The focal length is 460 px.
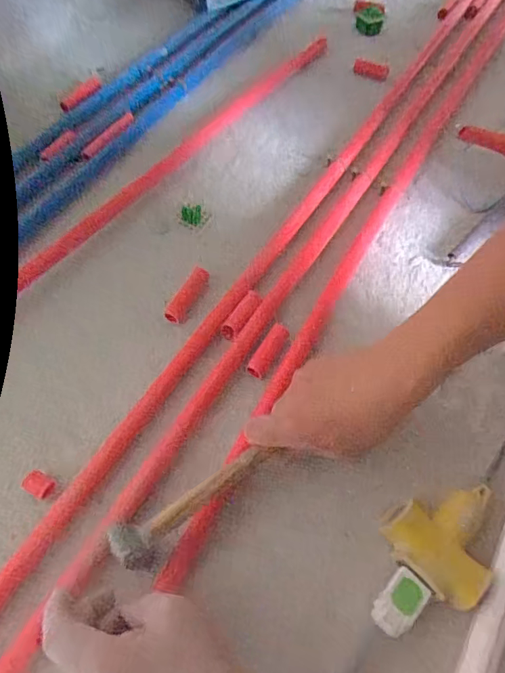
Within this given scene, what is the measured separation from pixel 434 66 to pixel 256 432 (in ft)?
2.247

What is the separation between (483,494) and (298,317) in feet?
0.814

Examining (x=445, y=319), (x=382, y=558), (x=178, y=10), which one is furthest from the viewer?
(x=178, y=10)

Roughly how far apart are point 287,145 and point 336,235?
0.200m

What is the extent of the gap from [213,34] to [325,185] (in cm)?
44.2

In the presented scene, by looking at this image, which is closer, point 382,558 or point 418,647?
point 418,647

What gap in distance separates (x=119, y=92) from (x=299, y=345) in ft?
1.638

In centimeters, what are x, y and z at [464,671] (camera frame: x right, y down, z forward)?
(16.6, 26.2, 36.1)

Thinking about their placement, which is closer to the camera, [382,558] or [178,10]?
[382,558]

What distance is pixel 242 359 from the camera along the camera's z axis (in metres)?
0.484

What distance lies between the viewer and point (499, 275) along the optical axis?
0.357 metres

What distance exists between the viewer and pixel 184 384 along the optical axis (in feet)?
1.532

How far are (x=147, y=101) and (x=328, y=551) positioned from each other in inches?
26.46

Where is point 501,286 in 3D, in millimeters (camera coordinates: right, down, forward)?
(192, -39, 355)

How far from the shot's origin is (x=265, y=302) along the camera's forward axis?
1.701 ft

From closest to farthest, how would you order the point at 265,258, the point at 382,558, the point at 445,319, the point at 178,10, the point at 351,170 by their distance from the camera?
1. the point at 445,319
2. the point at 382,558
3. the point at 265,258
4. the point at 351,170
5. the point at 178,10

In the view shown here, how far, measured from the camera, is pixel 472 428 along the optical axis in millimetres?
463

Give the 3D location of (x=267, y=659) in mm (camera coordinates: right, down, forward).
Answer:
(12, 262, 374)

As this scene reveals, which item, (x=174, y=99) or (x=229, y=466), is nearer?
(x=229, y=466)

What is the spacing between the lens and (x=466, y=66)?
0.772 metres

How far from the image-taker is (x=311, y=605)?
1.305 feet

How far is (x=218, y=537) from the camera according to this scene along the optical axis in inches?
16.37

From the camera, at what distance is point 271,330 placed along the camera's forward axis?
49.6 cm
